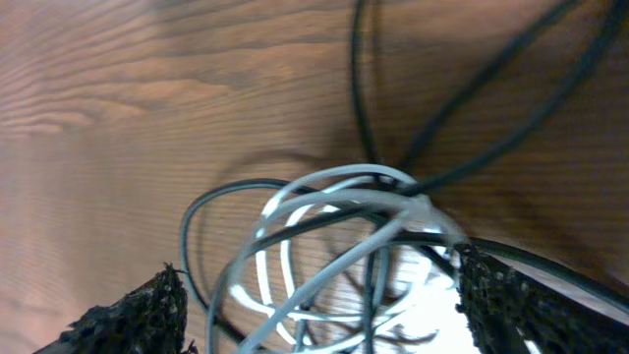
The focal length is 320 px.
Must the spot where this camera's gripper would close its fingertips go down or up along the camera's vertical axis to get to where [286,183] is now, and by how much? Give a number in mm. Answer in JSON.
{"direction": "up", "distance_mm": 31}

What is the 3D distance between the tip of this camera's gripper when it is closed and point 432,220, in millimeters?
60

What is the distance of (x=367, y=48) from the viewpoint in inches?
5.57

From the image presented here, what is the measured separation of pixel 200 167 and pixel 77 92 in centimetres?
17.6

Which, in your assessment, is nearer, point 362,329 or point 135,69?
point 362,329

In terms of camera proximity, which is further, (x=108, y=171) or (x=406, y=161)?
(x=108, y=171)

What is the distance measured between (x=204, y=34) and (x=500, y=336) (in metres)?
0.20

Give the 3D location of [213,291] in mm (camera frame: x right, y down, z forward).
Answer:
(-61, 72, 198)

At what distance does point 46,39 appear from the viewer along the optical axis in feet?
1.02

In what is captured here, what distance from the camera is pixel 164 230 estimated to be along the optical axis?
0.22m

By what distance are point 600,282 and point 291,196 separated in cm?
12.3

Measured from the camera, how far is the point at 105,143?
0.26 meters

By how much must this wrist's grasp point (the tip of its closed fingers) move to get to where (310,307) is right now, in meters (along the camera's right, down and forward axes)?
(-0.001, 0.032, 0.067)

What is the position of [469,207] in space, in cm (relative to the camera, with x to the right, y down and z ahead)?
(6.1, 1.3, 12.3)

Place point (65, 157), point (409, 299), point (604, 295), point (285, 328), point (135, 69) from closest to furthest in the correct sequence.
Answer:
1. point (604, 295)
2. point (409, 299)
3. point (285, 328)
4. point (135, 69)
5. point (65, 157)

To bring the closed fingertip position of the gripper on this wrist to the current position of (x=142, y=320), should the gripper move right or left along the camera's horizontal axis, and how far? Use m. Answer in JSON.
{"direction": "left", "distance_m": 0.040}

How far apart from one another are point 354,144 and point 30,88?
1.234 ft

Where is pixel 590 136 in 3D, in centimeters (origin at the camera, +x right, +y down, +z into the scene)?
(9.1, -1.3, 10.3)

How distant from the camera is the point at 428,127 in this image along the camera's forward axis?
129 millimetres

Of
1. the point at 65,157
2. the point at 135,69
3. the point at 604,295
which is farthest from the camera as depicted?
the point at 65,157

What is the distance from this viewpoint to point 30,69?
1.092 feet

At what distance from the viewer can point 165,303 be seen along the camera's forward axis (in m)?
0.09

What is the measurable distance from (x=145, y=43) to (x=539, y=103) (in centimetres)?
24.0

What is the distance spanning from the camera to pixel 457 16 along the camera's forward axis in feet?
0.40

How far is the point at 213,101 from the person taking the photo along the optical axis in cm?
19.2

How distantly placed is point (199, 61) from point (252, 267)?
0.427ft

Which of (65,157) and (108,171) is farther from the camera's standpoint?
(65,157)
